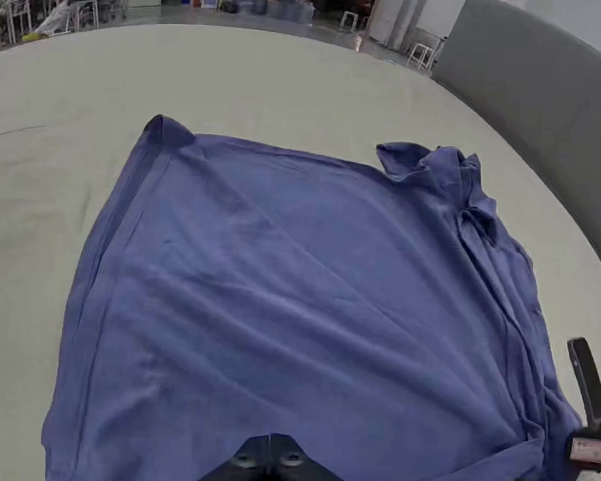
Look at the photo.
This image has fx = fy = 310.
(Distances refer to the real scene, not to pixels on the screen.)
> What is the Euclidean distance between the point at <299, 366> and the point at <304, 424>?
about 4.0 centimeters
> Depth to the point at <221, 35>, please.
about 83.4 centimeters
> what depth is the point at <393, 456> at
about 14.9 centimeters
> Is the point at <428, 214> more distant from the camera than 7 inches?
yes
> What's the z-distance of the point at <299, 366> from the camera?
about 19.7 centimeters
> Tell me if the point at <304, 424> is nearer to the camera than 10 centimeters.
no
